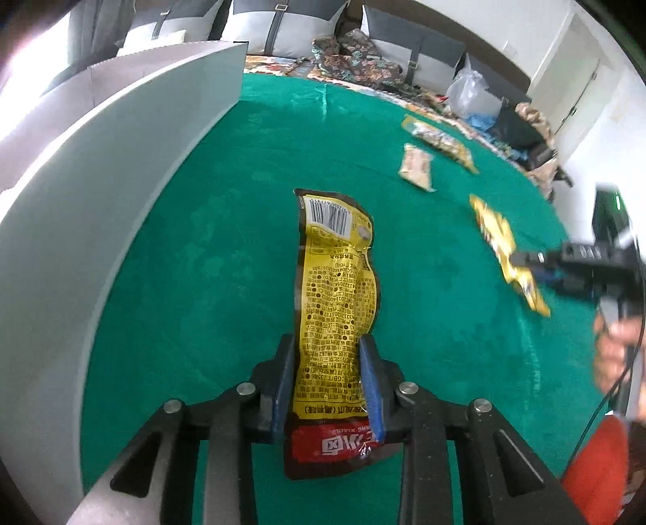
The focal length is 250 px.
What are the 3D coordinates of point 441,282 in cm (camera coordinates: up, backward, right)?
(-0.4, -20.5, 10.3)

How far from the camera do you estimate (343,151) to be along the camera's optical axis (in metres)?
0.28

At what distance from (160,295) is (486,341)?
26.3 cm

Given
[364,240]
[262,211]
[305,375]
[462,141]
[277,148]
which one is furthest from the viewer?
[462,141]

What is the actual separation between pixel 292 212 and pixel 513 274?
234mm

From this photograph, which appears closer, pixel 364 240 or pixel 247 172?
pixel 364 240

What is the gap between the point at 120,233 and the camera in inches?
5.17

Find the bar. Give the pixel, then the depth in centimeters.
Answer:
(415, 166), 27.8 centimeters

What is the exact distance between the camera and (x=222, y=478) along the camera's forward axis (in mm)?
39

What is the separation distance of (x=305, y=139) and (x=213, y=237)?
18.2cm

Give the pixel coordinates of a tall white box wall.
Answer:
[100,182]

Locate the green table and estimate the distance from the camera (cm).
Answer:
[202,262], 15.7 cm

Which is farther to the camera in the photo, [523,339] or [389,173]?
[389,173]

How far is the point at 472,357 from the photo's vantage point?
174 millimetres

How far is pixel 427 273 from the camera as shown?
0.675 feet

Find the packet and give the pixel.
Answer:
[440,141]

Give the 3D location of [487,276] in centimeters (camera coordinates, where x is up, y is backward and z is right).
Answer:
(0.1, -23.1, 17.7)

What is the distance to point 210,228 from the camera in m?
0.17

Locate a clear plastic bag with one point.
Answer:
[472,93]

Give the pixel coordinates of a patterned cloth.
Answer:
(355, 55)

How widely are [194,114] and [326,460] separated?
0.966ft

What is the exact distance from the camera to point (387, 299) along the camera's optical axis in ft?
0.59

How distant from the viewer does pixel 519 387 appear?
0.557 feet
